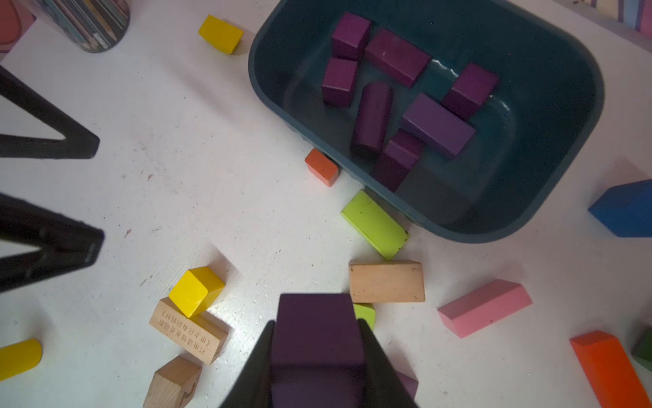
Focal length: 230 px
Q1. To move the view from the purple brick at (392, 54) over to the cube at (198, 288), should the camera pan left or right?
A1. left

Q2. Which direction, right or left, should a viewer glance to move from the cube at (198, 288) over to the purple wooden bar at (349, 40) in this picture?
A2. right

